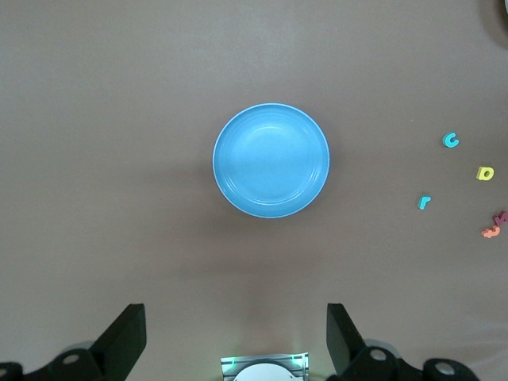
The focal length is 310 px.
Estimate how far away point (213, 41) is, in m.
0.48
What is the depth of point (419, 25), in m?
0.48
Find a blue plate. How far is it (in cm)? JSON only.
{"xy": [271, 152], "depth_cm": 53.6}
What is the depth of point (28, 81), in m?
0.49
